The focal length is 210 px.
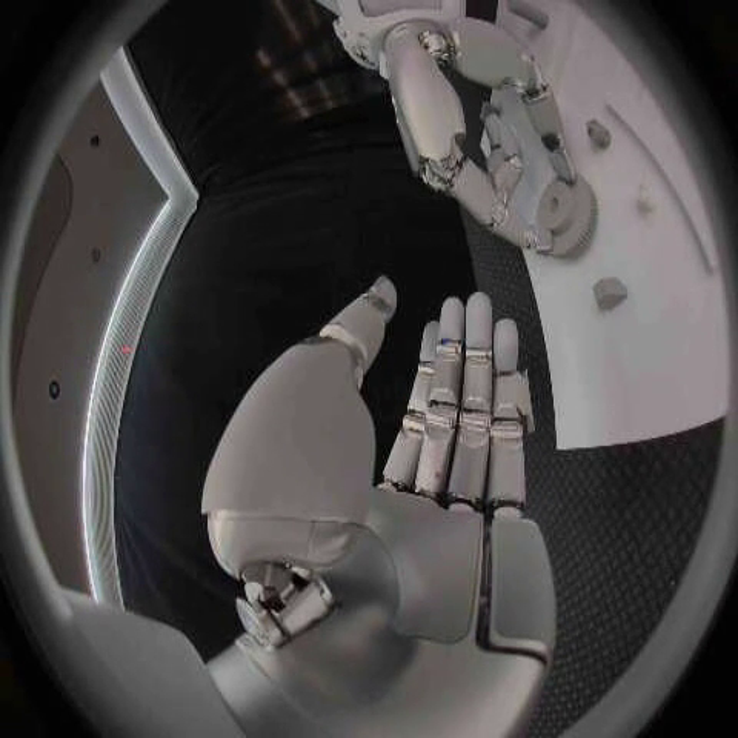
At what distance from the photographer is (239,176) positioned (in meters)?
1.07

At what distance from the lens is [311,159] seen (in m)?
1.10

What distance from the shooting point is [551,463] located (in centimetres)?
15.4

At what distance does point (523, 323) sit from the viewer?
0.690ft

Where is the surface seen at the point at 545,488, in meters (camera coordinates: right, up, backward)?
(0.176, -0.098, -0.159)

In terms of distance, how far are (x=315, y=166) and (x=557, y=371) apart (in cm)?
150.8

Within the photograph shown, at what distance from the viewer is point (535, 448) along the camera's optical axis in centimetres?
18.3

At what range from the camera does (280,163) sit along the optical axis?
1.11m

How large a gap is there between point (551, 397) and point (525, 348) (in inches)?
2.52

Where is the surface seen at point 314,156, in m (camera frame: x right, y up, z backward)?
(-0.404, 1.172, -1.113)

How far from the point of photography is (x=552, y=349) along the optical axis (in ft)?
0.52

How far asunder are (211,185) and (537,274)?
1.93 metres

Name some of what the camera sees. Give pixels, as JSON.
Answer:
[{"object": "board", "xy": [652, 329]}, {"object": "gear", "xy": [565, 220]}]

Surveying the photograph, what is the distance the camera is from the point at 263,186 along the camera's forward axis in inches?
41.91

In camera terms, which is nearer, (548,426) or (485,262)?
(548,426)
